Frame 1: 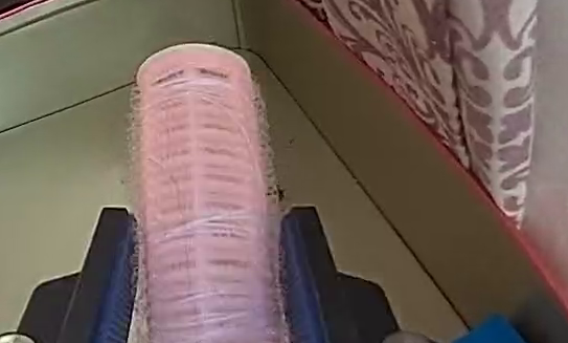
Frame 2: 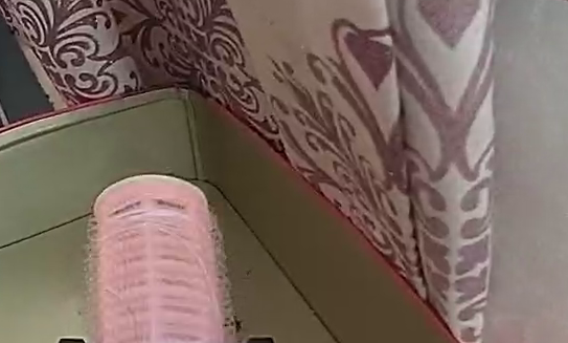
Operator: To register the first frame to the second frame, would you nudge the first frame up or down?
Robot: down
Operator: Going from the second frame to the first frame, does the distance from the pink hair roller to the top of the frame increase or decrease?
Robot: decrease
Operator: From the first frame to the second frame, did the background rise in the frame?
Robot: no
